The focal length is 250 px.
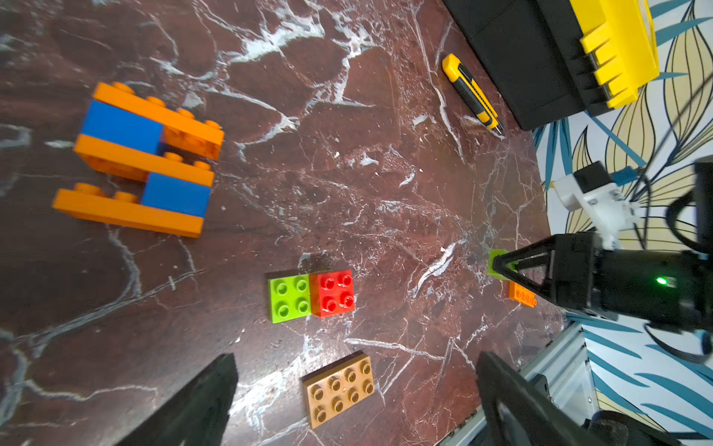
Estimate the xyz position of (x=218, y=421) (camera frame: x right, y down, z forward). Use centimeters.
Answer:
(-4.6, 6.2, 8.3)

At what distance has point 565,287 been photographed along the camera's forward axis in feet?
0.77

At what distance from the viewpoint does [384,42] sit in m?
0.32

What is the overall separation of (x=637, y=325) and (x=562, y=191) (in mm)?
423

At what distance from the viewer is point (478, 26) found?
0.40 m

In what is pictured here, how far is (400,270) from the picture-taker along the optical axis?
28.4 centimetres

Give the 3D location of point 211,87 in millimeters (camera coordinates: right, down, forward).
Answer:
(-115, -101, 198)

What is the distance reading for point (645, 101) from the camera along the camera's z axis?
0.44 metres

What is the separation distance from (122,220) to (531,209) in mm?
594

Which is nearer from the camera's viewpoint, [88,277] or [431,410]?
[88,277]

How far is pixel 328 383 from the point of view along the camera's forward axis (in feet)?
0.69

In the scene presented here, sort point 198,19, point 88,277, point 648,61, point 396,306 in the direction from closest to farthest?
point 88,277
point 198,19
point 396,306
point 648,61

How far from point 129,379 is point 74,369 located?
0.03 metres

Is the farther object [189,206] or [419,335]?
[419,335]

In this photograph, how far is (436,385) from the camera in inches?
11.48

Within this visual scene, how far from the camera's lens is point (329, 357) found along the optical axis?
0.23m

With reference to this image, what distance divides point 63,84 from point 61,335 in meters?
0.14

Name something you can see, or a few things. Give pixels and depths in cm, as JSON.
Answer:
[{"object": "lime-green square", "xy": [290, 300], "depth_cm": 20.2}, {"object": "utility knife", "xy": [473, 92], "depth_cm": 38.8}, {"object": "red square", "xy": [332, 294], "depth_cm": 20.3}]
